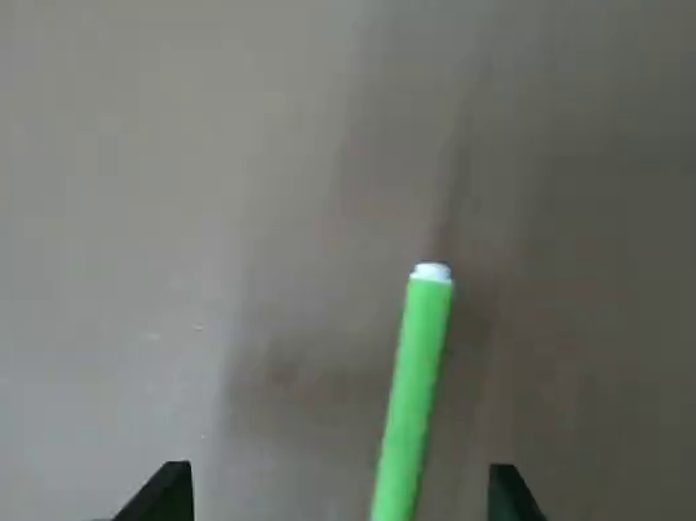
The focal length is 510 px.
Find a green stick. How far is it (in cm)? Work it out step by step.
Pixel: (418, 348)
Opposite edges: (384, 434), (425, 441)
Size in pixels = sqrt((425 - 384)^2 + (441 - 434)^2) = 42 px
True size ≈ 1.4 cm
Distance from the camera = focal length * true size / size in pixels = 510 * 1.4 / 42 = 17.0 cm
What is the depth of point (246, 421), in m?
0.183
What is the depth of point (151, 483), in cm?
12.3
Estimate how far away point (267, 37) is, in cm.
16.9
